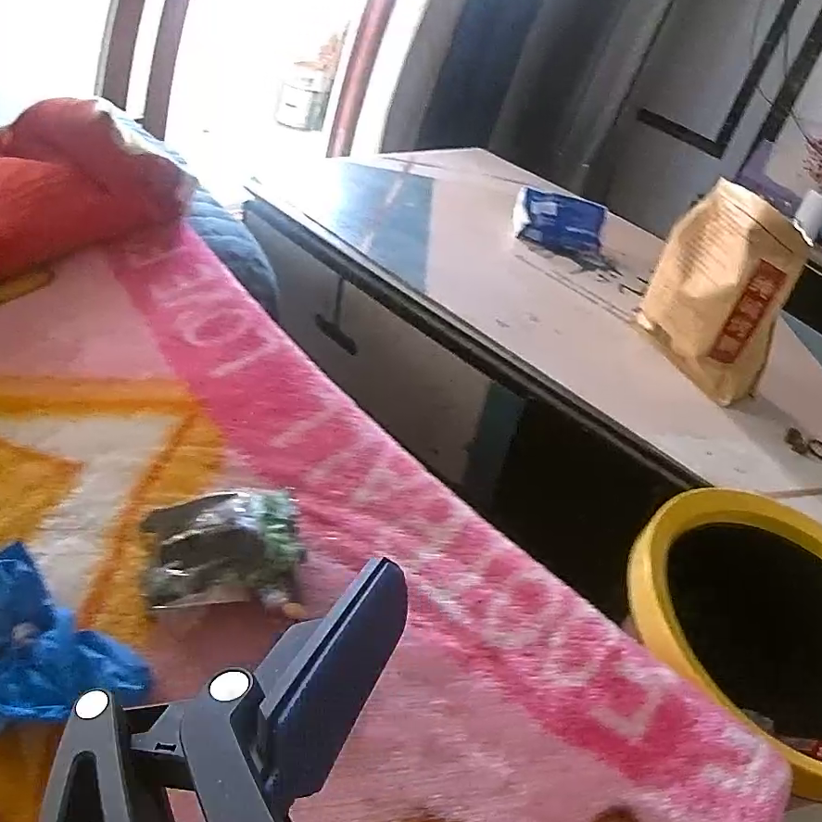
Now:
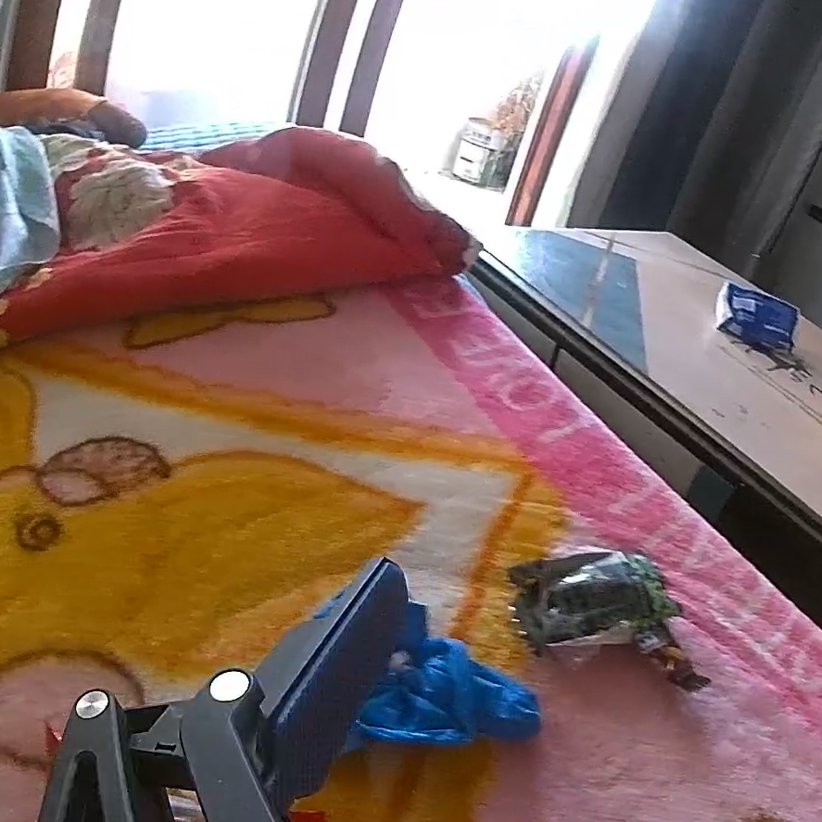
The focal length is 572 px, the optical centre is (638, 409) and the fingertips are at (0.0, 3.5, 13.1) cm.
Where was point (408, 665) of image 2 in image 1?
[28, 638]
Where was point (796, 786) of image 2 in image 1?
[479, 776]
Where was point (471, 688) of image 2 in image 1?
[74, 660]
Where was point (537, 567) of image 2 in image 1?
[156, 518]
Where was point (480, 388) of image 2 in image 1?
[167, 330]
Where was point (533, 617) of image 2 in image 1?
[150, 576]
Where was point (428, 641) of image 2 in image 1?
[46, 611]
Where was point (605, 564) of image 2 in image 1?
[224, 508]
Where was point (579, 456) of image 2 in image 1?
[251, 386]
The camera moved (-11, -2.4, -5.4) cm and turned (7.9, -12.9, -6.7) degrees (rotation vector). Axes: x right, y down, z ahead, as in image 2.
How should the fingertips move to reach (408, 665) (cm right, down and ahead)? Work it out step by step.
Same point in image 1: (28, 638)
Lens distortion: too large to triangulate
Depth by eye ≈ 18.5 cm
Right of the camera ≈ -8.6 cm
Down from the camera ≈ 9.6 cm
Offset = (right, down, depth) − fingertips = (-8.6, 9.6, 18.5) − (0.0, 3.5, 13.1) = (-8.6, 6.1, 5.4) cm
Is that point where the fingertips would close? no
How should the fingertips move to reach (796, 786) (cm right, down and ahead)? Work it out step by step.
Same point in image 1: (479, 776)
Lens distortion: too large to triangulate
Depth by eye ≈ 21.6 cm
Right of the camera ≈ 7.4 cm
Down from the camera ≈ 17.6 cm
Offset = (right, down, depth) − fingertips = (7.4, 17.6, 21.6) − (0.0, 3.5, 13.1) = (7.4, 14.1, 8.5) cm
Is that point where the fingertips would close? no
